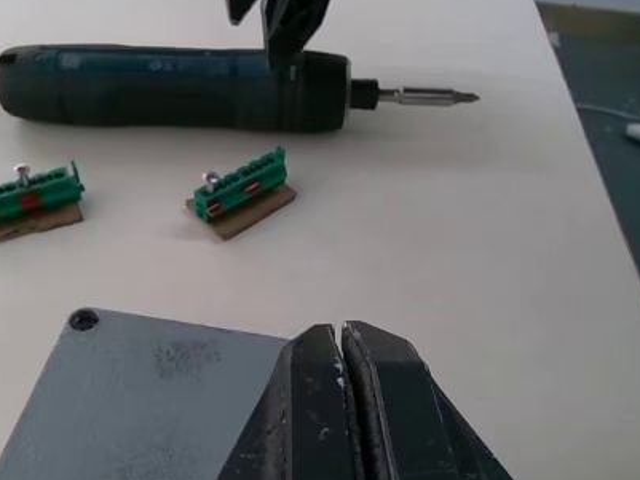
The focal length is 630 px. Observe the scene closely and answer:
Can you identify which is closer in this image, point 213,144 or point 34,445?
point 34,445

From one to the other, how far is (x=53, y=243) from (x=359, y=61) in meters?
0.191

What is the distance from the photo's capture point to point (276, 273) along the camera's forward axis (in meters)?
0.235

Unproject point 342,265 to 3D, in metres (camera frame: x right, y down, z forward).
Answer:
(0.008, 0.010, 0.240)

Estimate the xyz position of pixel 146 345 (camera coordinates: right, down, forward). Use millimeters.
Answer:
(-41, 25, 144)

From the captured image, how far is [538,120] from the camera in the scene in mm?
321

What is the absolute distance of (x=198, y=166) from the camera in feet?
0.906

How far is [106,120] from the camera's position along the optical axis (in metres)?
0.282

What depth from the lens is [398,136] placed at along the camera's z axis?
0.994 ft

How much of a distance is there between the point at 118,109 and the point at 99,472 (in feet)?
0.636

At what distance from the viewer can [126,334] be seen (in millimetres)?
146

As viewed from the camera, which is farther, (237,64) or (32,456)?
(237,64)

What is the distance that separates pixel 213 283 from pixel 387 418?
169 mm

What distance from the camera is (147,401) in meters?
0.133

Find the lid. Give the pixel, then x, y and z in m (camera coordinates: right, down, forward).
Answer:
(110,455), at (-0.043, 0.044, 0.123)

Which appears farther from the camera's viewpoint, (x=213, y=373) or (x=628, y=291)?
(x=628, y=291)

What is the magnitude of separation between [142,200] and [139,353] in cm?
12.7

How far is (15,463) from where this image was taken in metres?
0.120
